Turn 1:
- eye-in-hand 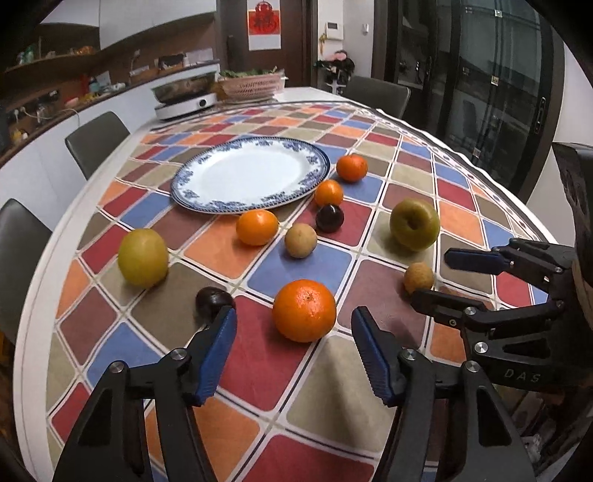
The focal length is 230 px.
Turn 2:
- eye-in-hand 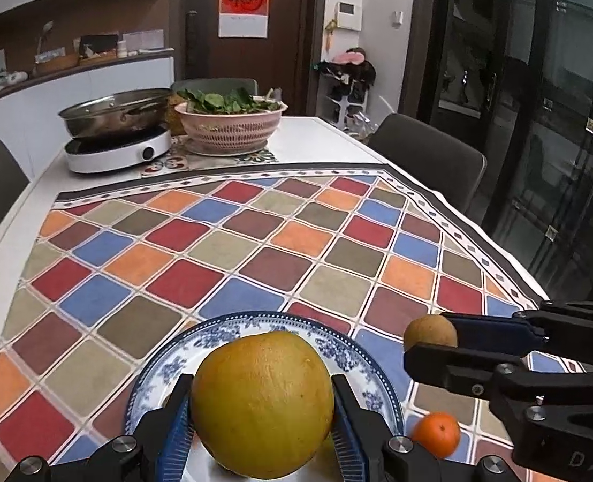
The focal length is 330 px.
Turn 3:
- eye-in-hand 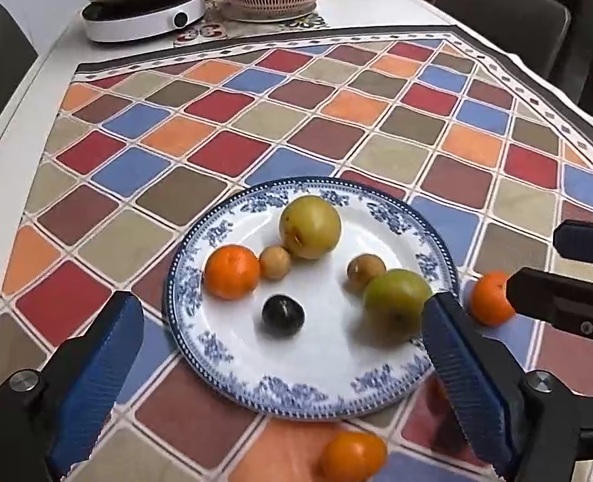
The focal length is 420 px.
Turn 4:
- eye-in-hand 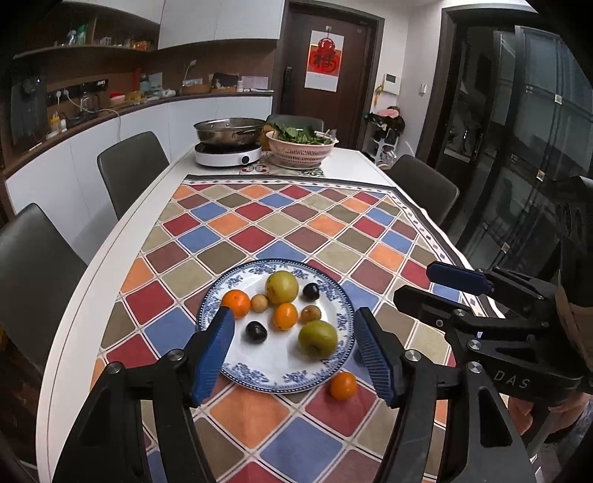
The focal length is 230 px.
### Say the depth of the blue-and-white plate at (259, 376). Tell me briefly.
About 24 centimeters.

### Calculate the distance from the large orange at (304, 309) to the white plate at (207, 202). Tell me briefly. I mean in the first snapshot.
About 17 centimeters, straight-line.

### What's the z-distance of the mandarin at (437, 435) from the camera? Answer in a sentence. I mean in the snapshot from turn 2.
I'd estimate 20 centimeters.

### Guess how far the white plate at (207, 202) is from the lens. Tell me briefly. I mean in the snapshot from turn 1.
Approximately 24 centimeters.

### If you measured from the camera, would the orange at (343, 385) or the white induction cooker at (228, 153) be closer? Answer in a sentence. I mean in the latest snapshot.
The orange is in front.

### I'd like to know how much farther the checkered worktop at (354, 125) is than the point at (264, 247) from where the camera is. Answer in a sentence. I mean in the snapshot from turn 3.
My estimate is 13 centimeters.

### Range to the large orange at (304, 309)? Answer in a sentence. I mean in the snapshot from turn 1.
It's roughly 13 centimeters from the lens.

